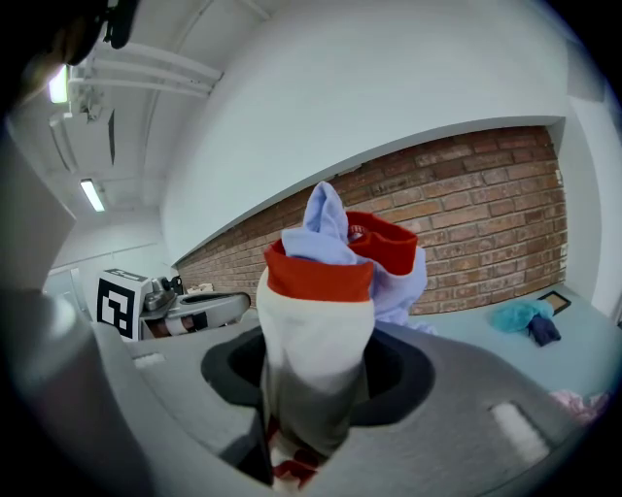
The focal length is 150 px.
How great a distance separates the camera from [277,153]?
0.572 m

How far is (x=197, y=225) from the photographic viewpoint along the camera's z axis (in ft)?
3.893

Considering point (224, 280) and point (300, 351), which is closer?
point (300, 351)

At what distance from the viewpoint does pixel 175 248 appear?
6.467ft

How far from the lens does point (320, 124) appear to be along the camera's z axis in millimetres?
454

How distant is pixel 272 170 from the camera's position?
0.603 metres

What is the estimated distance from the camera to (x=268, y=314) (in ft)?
0.248

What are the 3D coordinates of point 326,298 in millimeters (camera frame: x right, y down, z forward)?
(6, 27, 71)

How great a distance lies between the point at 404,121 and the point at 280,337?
573mm

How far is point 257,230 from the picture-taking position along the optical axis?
93.7 centimetres

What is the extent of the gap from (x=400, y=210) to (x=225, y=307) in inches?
23.70

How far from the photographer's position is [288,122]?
51.5cm

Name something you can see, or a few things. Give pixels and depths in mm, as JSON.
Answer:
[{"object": "bunched cream garment", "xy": [316, 319], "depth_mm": 67}]

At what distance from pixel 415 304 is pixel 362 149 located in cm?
63.6

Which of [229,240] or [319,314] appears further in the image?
[229,240]

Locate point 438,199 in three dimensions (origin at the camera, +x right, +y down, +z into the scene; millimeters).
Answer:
(456, -166, 427)

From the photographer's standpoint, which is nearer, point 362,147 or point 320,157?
point 362,147

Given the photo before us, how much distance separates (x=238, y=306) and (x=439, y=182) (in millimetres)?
679
